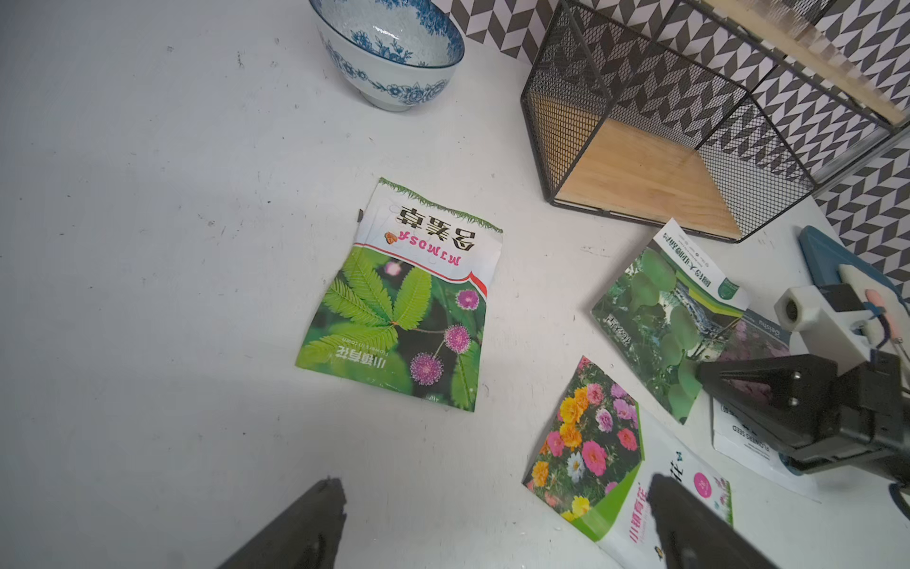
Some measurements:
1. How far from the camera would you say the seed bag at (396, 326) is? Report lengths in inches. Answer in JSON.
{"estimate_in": 8.1}
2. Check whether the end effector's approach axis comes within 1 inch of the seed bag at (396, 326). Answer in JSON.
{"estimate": false}
